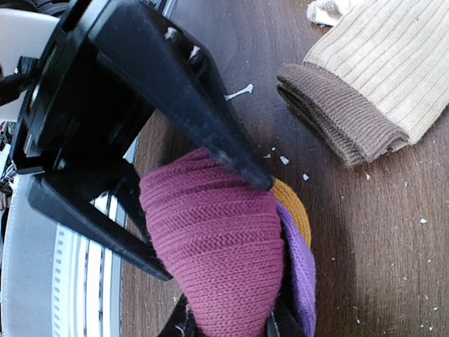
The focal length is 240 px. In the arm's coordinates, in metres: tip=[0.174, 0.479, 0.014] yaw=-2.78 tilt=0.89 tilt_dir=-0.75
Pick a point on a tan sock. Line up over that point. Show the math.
Tan sock: pixel (379, 77)
Going straight down, the gripper lands at: (245, 290)
Error right in the image ≈ 0.078 m
Error up in the image ≈ 0.088 m
Image right, in the arm's axes = (cos(yaw), sin(yaw)) = (cos(-2.78), sin(-2.78)) = (-0.935, -0.354)
Image up, in the arm's axes = (-sin(yaw), cos(yaw)) = (0.354, -0.935)
Move = error right × image right + error up × image up = 0.078 × (-0.935, -0.354) + 0.088 × (0.354, -0.935) = (-0.042, -0.110) m
Target = tip + move = (0.174, 0.479) + (-0.042, -0.110) = (0.132, 0.369) m
Length of the move = √((-0.042)² + (-0.110)²) = 0.118 m
Already lined up (within 0.02 m)? 0.118 ≥ 0.02, so no
